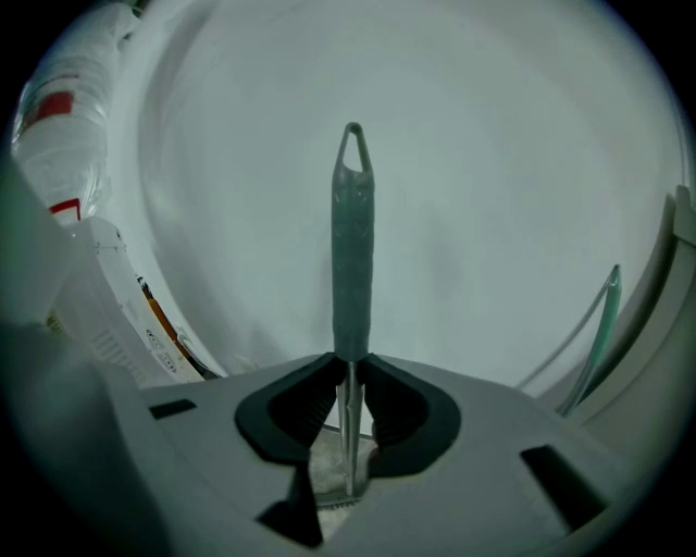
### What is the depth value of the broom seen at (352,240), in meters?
about 0.087 meters

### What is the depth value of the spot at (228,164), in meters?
about 0.133 meters

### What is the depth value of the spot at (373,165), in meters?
about 0.107 meters

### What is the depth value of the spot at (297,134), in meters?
about 0.107 meters

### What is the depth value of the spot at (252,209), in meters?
about 0.150 meters

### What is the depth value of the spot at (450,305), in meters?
about 0.137 meters

